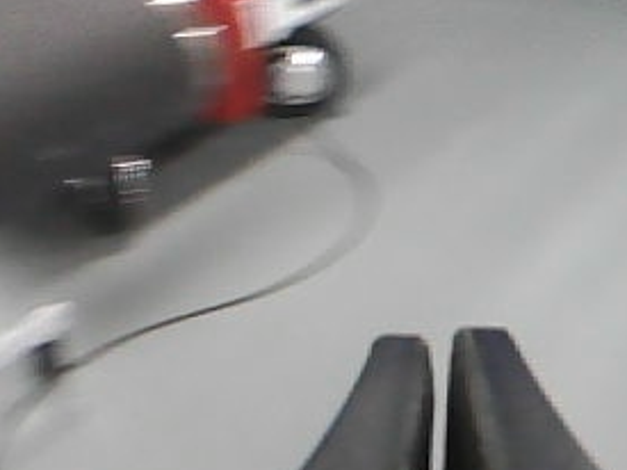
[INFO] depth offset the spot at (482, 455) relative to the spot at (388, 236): -1.81 meters.
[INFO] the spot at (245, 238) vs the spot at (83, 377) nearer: The spot at (83, 377).
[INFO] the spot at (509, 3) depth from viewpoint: 2.77 meters.
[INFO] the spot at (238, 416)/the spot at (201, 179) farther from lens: The spot at (201, 179).
